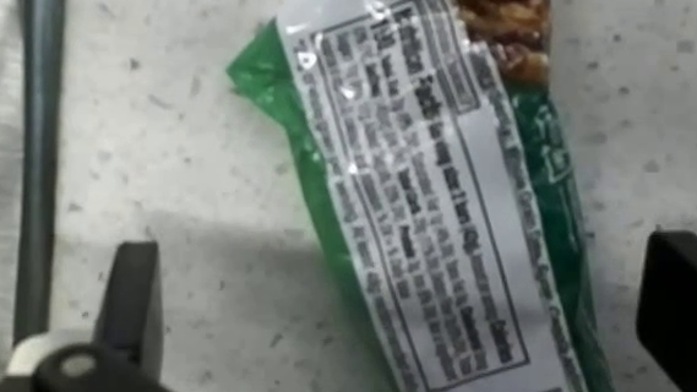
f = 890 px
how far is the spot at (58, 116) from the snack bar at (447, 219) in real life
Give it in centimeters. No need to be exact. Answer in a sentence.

As the crow flies, the snack bar at (447, 219) to the spot at (58, 116) is 7 centimeters.

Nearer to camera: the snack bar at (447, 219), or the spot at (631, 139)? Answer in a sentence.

The nearer to the camera, of the snack bar at (447, 219) and the spot at (631, 139), is the snack bar at (447, 219).

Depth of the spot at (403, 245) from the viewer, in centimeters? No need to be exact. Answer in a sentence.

The image puts the spot at (403, 245) at a depth of 16 centimeters.

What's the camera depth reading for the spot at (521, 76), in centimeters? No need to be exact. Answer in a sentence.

Seen from the camera, the spot at (521, 76) lies at a depth of 15 centimeters.

